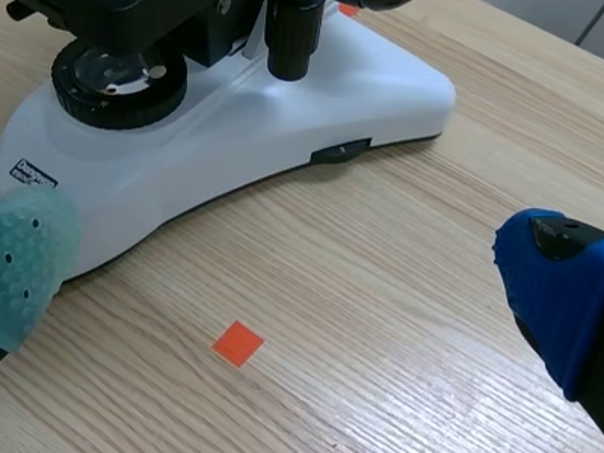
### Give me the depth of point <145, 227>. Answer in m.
0.317m.

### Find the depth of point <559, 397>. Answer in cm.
That's 31.2cm.

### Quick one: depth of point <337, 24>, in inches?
It's about 14.9in away.

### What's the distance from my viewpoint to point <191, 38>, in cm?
28.7cm.

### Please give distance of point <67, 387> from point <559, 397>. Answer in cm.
They're about 25.3cm apart.

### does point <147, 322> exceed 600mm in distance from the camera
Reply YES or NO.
NO

